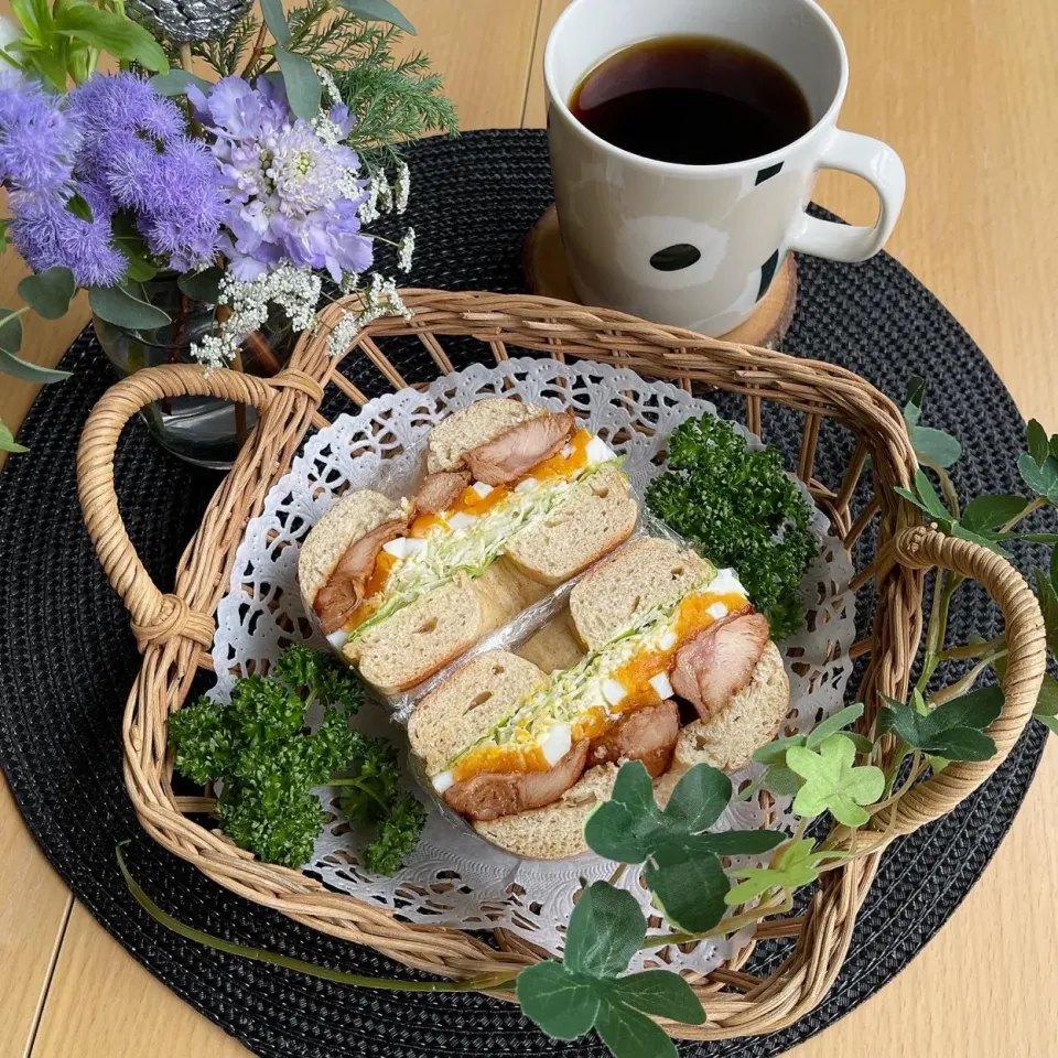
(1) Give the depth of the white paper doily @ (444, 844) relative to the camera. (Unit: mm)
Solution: Looks like 524 millimeters.
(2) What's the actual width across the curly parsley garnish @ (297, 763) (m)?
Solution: Just about 0.076 meters.
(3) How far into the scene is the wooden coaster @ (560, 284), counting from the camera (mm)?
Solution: About 603 millimeters from the camera.
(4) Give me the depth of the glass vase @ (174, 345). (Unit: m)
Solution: It's roughly 0.530 meters from the lens.
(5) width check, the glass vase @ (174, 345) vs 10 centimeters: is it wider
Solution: No
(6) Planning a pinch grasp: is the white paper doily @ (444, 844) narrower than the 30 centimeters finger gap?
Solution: Yes
